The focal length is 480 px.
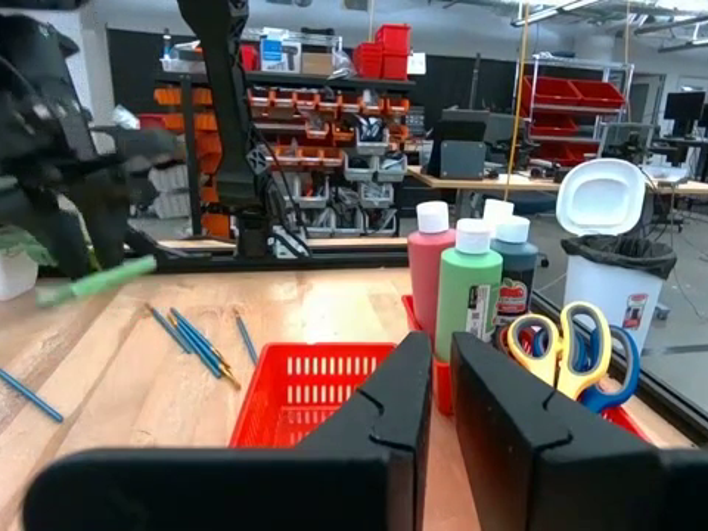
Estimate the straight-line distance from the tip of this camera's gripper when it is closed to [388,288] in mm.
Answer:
581

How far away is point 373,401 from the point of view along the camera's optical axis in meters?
0.071

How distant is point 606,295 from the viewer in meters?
1.876

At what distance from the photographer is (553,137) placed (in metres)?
4.447

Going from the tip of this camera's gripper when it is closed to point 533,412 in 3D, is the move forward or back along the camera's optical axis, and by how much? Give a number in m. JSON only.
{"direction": "back", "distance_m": 0.042}

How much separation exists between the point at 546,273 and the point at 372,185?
5.280 feet

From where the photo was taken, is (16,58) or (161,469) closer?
(161,469)

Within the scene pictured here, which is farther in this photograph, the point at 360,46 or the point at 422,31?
the point at 422,31

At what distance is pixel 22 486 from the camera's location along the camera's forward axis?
329 millimetres

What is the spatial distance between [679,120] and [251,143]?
5410 millimetres

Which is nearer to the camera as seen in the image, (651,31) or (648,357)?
(648,357)

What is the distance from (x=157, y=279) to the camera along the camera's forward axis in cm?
69.9

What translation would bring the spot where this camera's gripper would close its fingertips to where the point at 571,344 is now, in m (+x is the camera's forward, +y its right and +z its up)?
(0.231, 0.141, -0.038)

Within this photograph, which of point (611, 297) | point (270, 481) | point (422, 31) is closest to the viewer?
point (270, 481)

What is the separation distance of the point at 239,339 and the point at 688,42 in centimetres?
576.8

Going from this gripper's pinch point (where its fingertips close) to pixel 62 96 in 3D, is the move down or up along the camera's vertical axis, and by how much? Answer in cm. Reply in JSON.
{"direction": "up", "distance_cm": 14.4}

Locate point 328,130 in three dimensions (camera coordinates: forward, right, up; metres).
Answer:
(2.260, -0.115, 0.630)

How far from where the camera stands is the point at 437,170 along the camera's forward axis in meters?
2.323

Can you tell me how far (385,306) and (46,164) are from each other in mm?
397

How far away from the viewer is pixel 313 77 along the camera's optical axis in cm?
215.9

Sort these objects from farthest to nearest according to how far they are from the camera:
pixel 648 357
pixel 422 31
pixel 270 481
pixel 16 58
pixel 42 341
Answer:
1. pixel 422 31
2. pixel 648 357
3. pixel 42 341
4. pixel 16 58
5. pixel 270 481

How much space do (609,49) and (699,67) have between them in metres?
0.925

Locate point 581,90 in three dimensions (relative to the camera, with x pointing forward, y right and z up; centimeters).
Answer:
(448.3, 221.4, 169.7)

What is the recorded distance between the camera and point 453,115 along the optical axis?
2237mm

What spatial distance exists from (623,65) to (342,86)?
392.0 centimetres

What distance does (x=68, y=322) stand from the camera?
0.565 m

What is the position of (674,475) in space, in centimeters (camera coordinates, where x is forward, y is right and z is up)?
(3.3, 2.4, -1.6)
